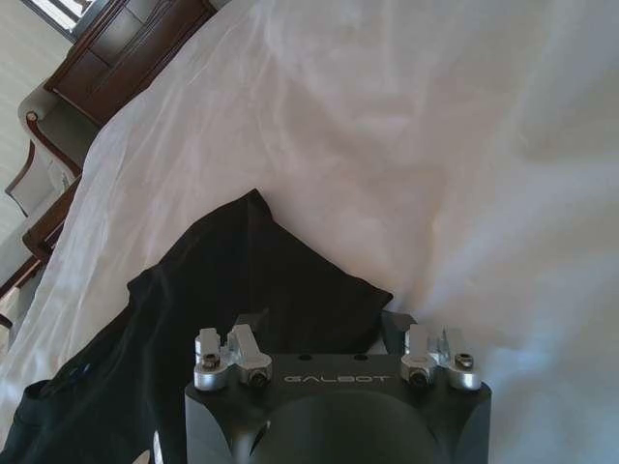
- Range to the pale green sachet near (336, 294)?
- No pale green sachet in this image
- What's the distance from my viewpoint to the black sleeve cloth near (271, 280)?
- 27.9 centimetres
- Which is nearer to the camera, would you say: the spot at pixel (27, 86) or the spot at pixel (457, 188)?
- The spot at pixel (457, 188)
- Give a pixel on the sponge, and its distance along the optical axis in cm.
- No sponge in this image
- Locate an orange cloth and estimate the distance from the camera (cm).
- No orange cloth in view
